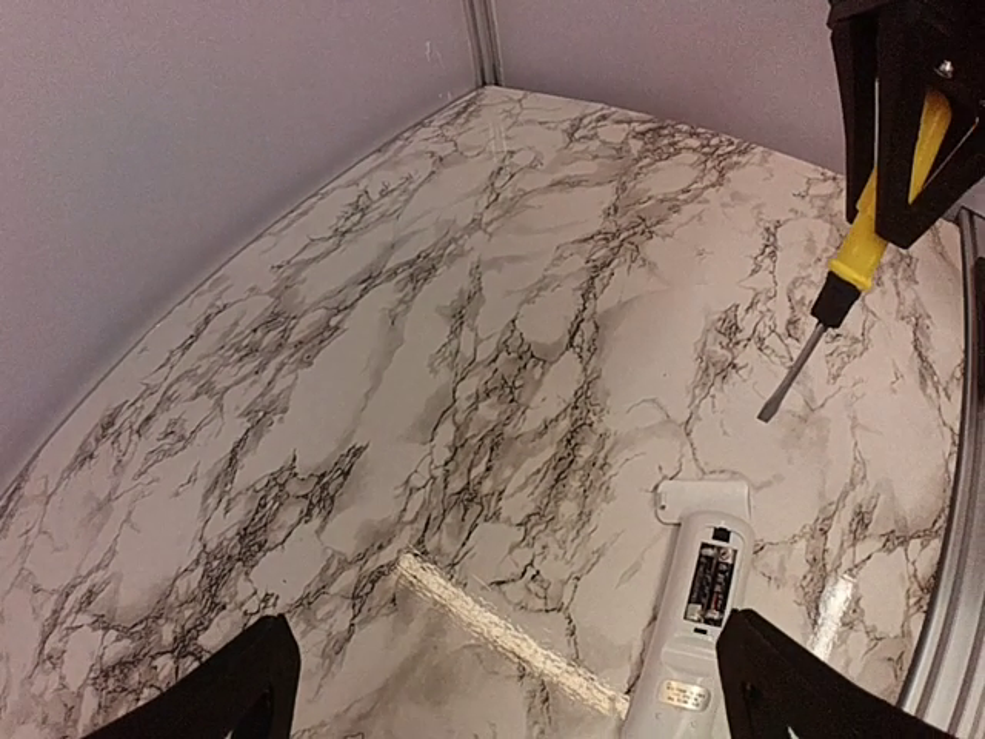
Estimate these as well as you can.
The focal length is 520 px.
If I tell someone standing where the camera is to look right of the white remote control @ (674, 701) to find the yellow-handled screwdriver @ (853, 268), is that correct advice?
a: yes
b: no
a
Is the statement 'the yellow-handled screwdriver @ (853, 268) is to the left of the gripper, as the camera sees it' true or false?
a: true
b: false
b
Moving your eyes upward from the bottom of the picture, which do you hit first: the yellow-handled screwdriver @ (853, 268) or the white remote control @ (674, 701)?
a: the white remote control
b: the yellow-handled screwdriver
a
